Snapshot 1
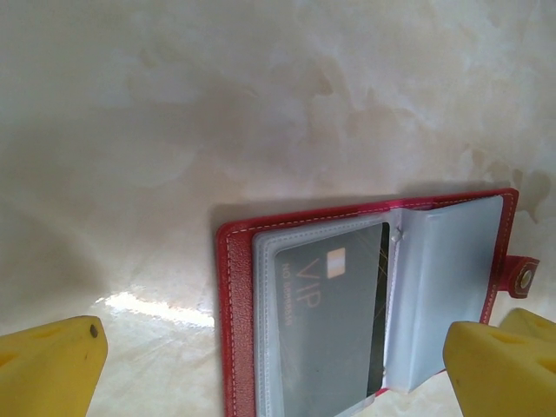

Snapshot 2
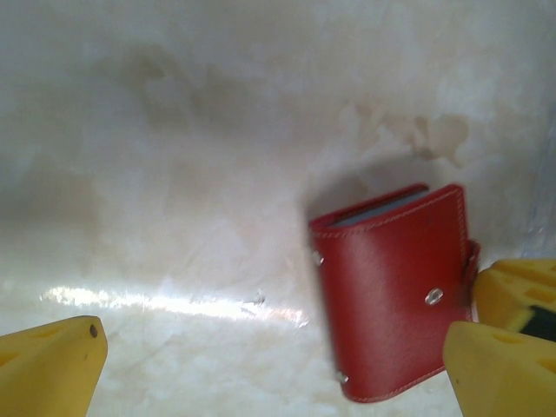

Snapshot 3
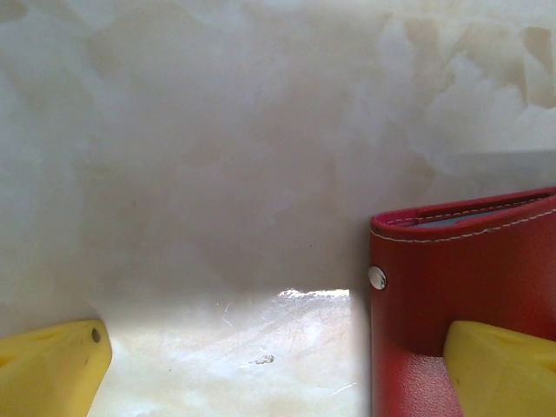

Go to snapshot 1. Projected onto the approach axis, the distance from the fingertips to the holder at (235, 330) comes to 2.7 cm.
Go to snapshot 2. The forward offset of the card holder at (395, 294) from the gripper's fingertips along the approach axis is 5.9 cm.
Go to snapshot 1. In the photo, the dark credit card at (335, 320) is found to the right of the gripper.
